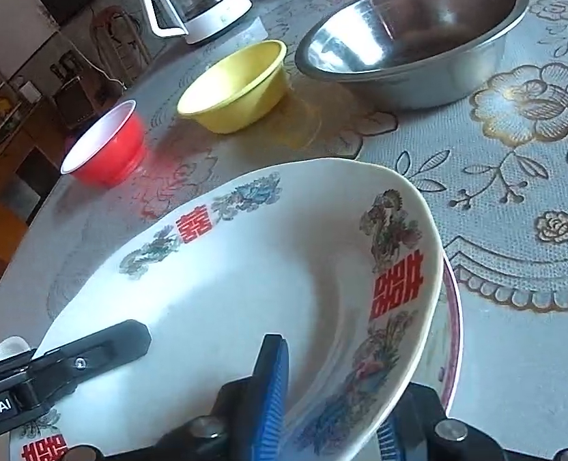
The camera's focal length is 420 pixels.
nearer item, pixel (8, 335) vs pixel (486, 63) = pixel (486, 63)
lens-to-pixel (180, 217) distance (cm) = 24
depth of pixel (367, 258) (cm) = 15
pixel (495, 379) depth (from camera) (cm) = 14
